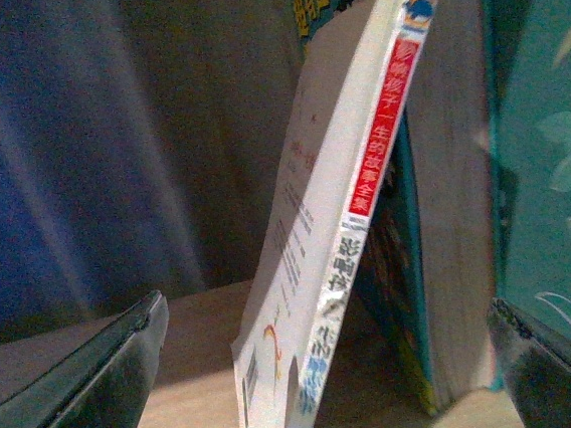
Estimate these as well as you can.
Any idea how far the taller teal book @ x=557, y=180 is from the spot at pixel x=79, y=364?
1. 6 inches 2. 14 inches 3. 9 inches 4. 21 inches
1

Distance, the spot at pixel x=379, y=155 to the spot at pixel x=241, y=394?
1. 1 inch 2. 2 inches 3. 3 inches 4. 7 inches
4

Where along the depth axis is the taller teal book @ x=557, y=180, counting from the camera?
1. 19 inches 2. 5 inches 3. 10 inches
2

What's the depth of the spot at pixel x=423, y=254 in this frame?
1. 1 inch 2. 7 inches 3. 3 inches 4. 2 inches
2

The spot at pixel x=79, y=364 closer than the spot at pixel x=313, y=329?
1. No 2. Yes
2

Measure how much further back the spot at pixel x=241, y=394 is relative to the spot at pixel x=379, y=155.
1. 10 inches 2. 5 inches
2

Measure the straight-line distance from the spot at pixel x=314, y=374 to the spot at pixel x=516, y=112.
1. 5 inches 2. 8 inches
1

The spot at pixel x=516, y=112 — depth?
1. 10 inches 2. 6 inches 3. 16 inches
2

